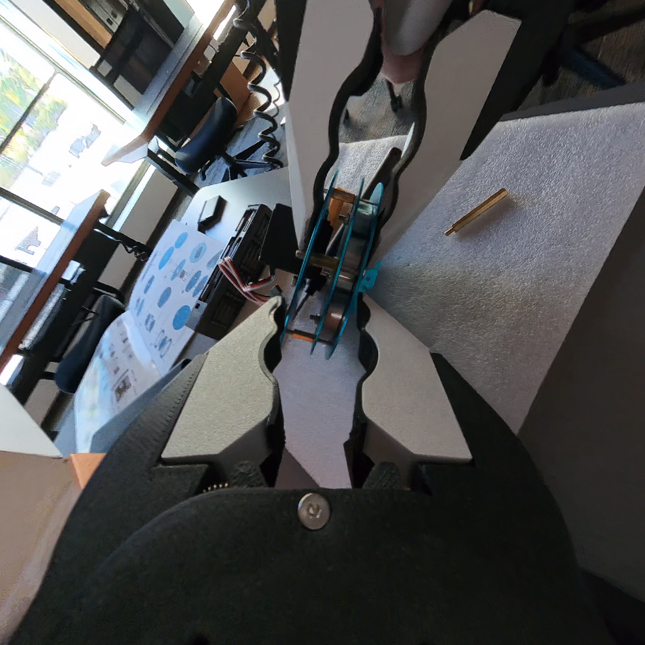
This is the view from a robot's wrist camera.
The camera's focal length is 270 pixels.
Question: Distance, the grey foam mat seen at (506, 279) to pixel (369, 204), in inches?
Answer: 4.0

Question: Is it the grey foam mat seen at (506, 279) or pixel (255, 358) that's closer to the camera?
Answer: pixel (255, 358)

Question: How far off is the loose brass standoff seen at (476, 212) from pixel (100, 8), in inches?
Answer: 151.1

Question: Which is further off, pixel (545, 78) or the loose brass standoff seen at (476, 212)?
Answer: pixel (545, 78)

